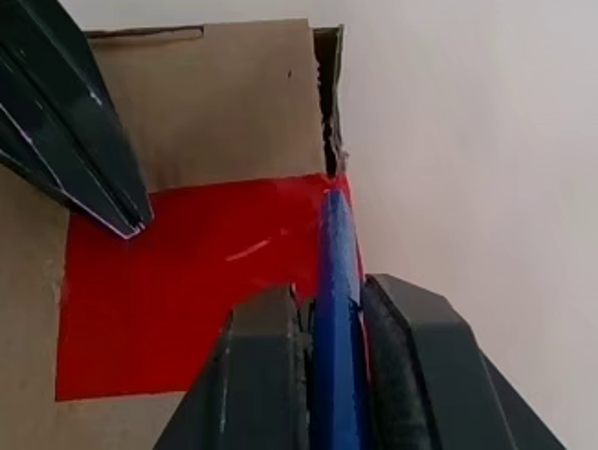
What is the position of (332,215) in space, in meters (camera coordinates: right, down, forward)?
(0.006, -0.001, 0.123)

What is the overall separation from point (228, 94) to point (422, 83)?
0.327ft

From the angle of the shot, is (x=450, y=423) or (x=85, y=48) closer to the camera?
(x=450, y=423)

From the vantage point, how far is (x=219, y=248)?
5.56 inches

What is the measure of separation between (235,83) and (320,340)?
9.2cm

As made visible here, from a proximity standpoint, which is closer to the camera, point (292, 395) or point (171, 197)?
point (292, 395)

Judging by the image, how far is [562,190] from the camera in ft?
0.72

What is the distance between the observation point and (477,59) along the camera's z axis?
242mm

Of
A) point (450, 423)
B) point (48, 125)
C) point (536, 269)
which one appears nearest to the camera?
point (450, 423)

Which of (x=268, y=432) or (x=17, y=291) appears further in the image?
(x=17, y=291)

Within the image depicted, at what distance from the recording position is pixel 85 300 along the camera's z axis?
0.14m

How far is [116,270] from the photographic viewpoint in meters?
0.14

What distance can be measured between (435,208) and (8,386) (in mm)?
132

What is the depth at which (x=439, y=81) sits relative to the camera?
0.24 m

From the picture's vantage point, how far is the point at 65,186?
0.14 meters

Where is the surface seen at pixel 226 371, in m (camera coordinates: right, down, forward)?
(-0.007, 0.015, 0.071)

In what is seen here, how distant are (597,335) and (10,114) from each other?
159 millimetres

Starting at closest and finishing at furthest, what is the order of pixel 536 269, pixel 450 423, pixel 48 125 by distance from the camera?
1. pixel 450 423
2. pixel 48 125
3. pixel 536 269

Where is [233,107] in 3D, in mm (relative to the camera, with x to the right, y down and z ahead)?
(-14, -25, 156)

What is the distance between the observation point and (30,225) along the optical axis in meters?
0.14

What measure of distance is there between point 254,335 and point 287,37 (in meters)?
0.10

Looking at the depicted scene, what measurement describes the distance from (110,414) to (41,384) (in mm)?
15

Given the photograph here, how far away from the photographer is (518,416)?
0.07 metres
